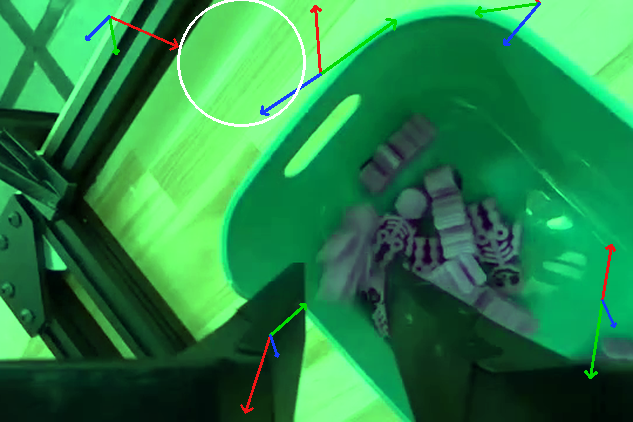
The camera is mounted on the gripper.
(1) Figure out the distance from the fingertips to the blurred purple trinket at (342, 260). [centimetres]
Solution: 3.5
